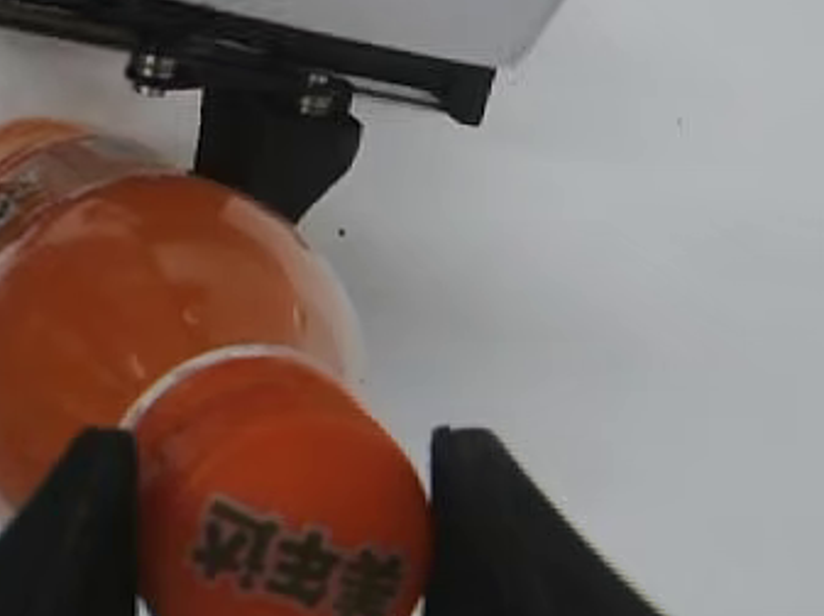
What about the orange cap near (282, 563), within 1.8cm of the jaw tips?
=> Yes.
